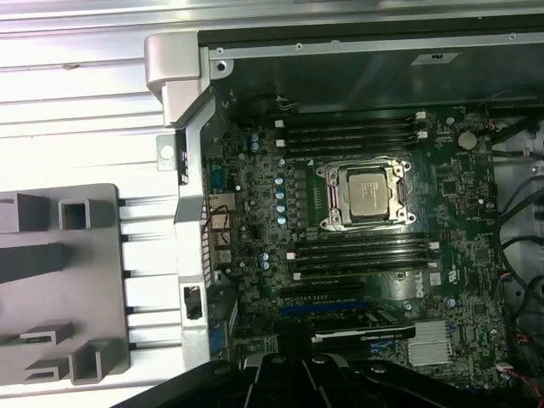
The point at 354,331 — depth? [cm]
28.5 centimeters

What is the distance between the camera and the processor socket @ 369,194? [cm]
35.4 centimeters

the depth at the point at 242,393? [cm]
10.2 centimeters

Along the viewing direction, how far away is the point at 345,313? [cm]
32.7 centimeters

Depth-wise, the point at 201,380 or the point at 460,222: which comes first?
the point at 201,380

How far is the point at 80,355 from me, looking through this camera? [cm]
32.8 centimeters

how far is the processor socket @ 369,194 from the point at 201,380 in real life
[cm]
29.1 centimeters

